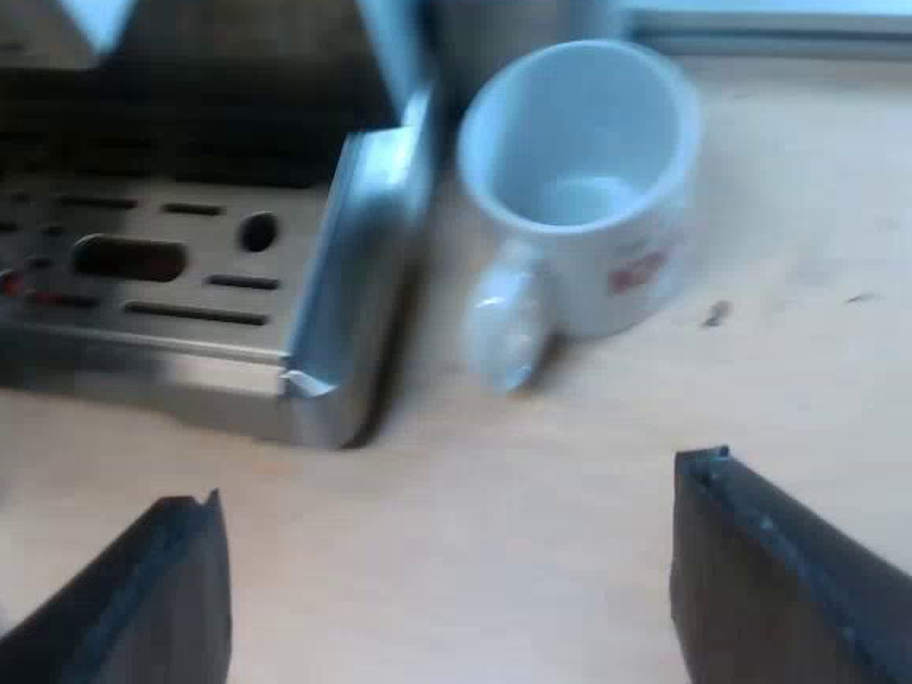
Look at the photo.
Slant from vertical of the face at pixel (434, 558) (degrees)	90°
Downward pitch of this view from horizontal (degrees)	64°
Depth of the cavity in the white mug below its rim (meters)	0.081 metres
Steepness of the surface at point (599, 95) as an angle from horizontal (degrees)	80°
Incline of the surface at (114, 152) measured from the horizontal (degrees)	1°
